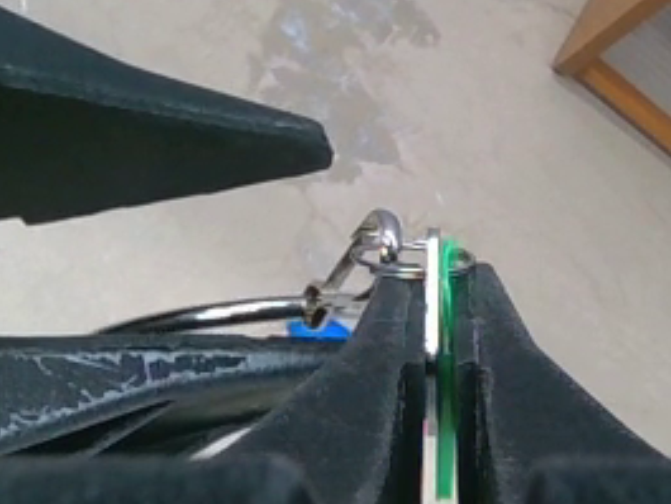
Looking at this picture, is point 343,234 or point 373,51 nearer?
point 343,234

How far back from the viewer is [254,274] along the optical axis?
50.1cm

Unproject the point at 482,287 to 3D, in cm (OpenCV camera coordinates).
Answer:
(2.0, 0.5, 13.1)

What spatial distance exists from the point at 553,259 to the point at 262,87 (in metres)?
0.19

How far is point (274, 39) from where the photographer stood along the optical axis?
1.782ft

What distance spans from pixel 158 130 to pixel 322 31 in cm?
40.0

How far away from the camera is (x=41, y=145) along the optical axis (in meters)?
0.17

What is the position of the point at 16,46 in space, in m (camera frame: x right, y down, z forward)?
(-0.048, -0.031, 0.153)

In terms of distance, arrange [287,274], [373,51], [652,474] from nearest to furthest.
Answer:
[652,474] → [287,274] → [373,51]

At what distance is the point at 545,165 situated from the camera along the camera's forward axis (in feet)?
1.90

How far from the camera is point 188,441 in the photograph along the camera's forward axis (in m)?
0.17

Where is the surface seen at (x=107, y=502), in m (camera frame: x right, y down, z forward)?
(-0.008, 0.008, 0.035)

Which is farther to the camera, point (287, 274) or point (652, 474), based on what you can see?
point (287, 274)

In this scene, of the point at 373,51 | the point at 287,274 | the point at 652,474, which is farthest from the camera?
the point at 373,51

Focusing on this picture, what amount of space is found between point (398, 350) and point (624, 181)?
20.49 inches

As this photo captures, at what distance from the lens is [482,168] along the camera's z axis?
56.4cm

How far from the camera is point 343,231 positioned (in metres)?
0.52

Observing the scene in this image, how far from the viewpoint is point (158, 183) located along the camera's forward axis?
0.18 meters

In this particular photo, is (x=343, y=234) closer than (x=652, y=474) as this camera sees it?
No

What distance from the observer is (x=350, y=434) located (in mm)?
86

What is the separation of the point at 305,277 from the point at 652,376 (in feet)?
0.69

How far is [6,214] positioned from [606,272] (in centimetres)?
44.2

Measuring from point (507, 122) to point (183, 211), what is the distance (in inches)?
7.91
